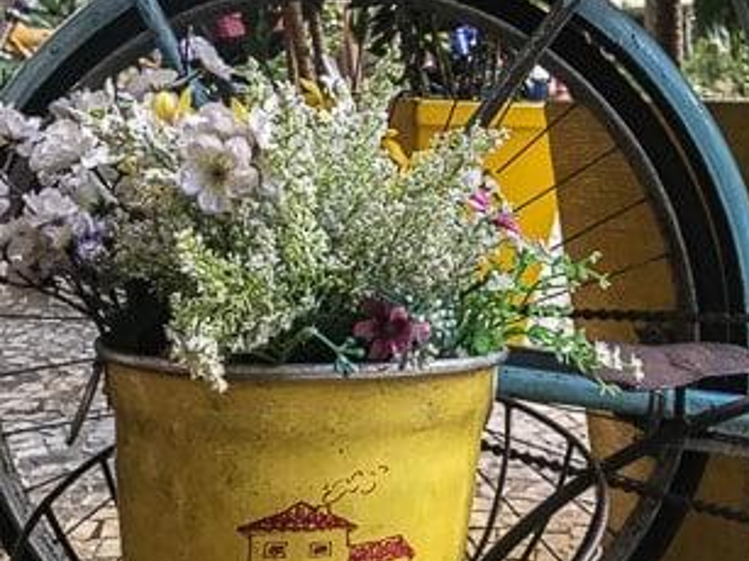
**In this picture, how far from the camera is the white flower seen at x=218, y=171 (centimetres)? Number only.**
104.3

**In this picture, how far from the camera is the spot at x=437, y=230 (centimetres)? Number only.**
112.1

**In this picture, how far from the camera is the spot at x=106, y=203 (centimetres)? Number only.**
112.9

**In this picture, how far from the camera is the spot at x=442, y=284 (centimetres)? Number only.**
112.9

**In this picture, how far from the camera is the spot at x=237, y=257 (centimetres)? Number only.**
106.5

